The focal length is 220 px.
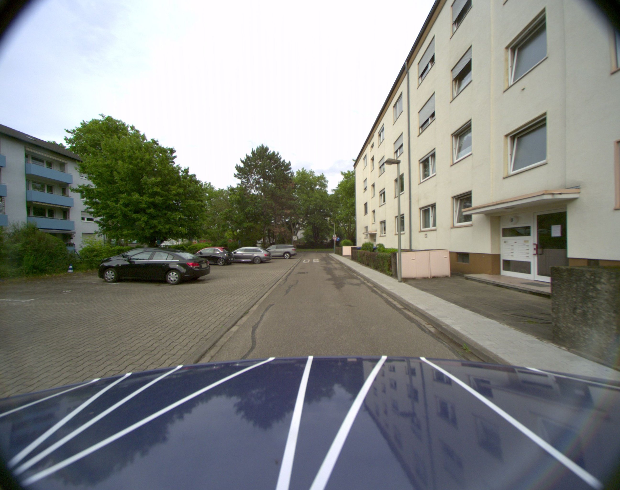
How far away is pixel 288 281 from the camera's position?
9.96 m

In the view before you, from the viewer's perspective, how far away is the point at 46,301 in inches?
264

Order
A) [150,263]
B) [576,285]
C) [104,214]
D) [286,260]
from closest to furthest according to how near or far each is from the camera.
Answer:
[576,285]
[150,263]
[104,214]
[286,260]

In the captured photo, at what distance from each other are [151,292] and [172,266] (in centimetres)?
121

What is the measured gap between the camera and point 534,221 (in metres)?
6.33

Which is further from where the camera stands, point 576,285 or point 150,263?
point 150,263

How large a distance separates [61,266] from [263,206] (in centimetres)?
1899

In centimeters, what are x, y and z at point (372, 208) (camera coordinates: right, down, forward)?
(648, -406, 2294)

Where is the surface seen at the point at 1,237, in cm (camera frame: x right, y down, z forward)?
(-1307, -41, 917)

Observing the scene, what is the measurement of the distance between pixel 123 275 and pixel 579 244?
14739 mm

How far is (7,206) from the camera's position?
20833 millimetres

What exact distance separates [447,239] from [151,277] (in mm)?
13095

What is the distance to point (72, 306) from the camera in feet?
20.3

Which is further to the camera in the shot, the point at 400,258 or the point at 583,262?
the point at 400,258

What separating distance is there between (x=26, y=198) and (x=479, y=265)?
126 ft

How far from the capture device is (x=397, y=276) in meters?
8.62

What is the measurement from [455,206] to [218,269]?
576 inches

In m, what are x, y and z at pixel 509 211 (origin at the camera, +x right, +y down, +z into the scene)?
(5.63, -1.01, 6.17)

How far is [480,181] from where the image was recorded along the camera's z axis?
7.93m

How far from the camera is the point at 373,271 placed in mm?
11802

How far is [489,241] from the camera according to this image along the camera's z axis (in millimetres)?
7608

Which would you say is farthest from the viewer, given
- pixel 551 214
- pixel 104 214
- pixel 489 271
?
pixel 104 214

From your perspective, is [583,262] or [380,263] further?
[380,263]
